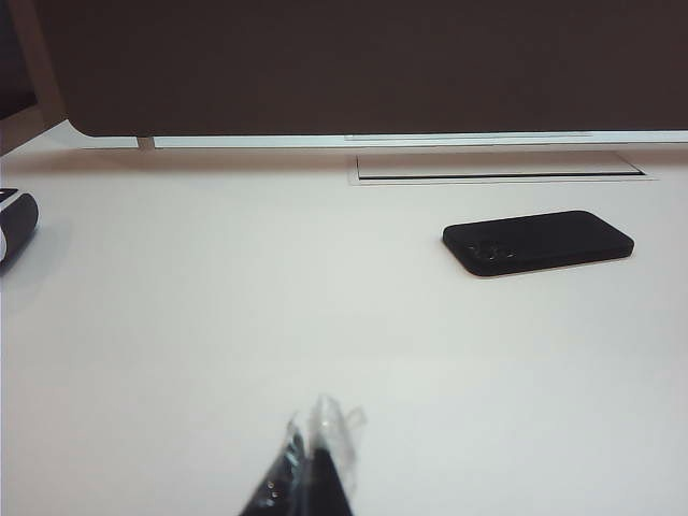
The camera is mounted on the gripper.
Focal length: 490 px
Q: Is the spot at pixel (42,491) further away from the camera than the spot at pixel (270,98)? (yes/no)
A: No.
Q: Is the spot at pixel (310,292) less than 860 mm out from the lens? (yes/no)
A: Yes.
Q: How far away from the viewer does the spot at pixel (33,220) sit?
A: About 490 mm.
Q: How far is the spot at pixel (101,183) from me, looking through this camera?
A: About 618 mm.
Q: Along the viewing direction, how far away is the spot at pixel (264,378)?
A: About 319 mm.
